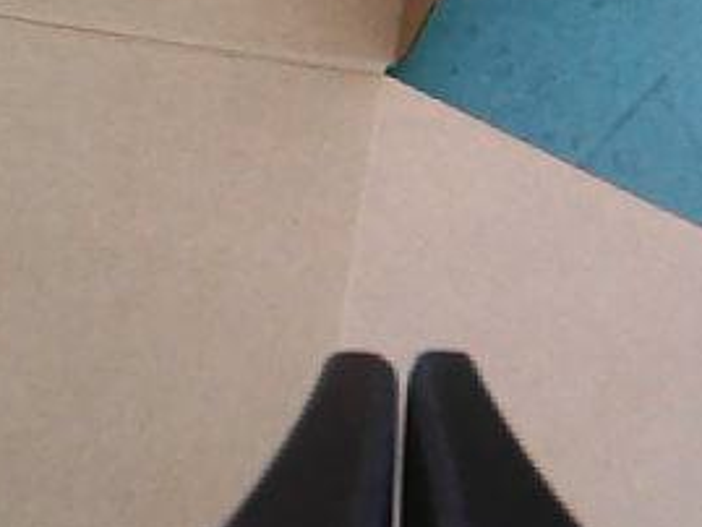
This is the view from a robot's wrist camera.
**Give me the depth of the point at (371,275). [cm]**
approximately 31 cm

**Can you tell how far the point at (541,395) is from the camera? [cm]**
approximately 30 cm

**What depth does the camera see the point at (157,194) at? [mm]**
approximately 313 mm

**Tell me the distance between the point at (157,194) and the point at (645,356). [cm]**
approximately 12 cm

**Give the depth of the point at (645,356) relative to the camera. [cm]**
approximately 30 cm

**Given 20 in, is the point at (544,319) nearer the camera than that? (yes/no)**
yes

